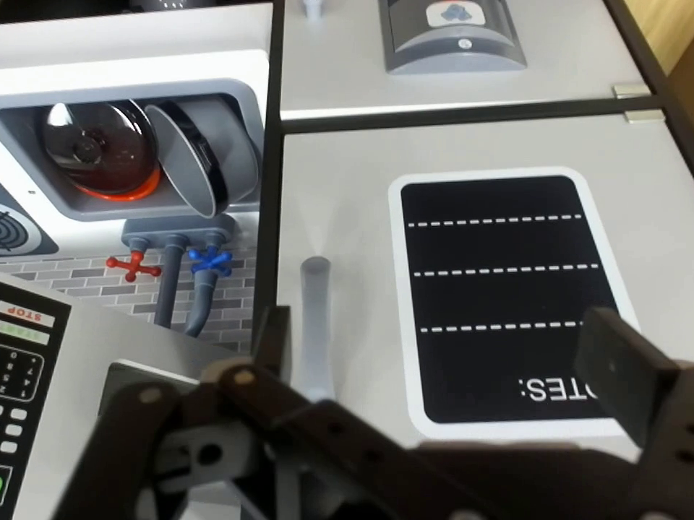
With pixel (431,261) set to zero depth, pixel (514,34) sits at 9.7 cm.
Looking through the camera, the vertical grey handle @ (316,318) is about 28.5 cm away.
From the viewpoint of this photo, pixel (353,445) is 8.7 cm away.
Comparing how far pixel (340,170) and pixel (588,264) are from the camera, the nearer is pixel (588,264).
The estimated distance from the vertical grey handle @ (316,318) to pixel (431,261) is 8.7 cm.
Pixel (147,307) lies at roughly 62.7 cm from the camera.
The straight-line distance between pixel (353,445) and pixel (147,307) is 59.1 cm.
